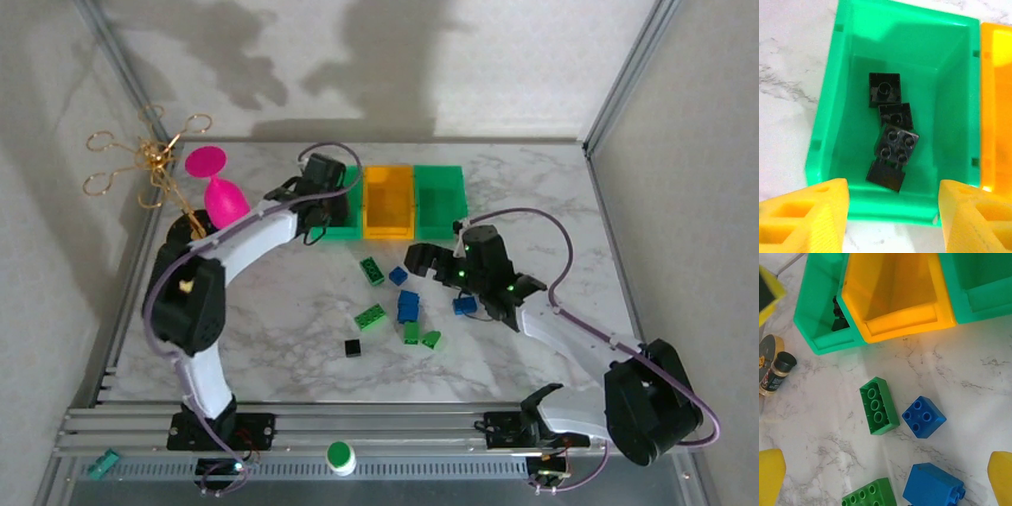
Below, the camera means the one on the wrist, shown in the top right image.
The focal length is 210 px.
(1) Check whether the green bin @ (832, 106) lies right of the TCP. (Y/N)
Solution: N
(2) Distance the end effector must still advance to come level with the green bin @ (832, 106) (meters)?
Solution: The forward distance from the fingertips along the gripper's axis to the green bin @ (832, 106) is 0.06 meters.
